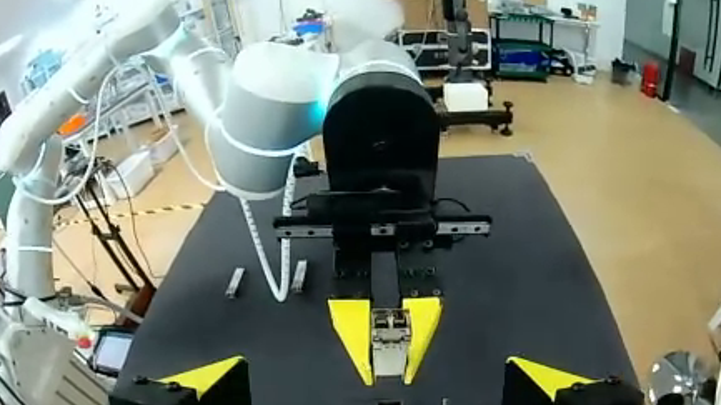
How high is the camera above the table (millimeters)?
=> Around 354 mm
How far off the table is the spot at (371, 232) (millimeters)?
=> Around 216 mm
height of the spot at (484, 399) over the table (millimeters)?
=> Around 0 mm
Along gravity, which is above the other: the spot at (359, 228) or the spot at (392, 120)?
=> The spot at (392, 120)
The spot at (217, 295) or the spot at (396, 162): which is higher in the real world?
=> The spot at (396, 162)
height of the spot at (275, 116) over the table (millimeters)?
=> Around 246 mm
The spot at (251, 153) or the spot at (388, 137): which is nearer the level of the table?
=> The spot at (251, 153)
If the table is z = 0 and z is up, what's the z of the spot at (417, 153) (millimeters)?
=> Around 252 mm
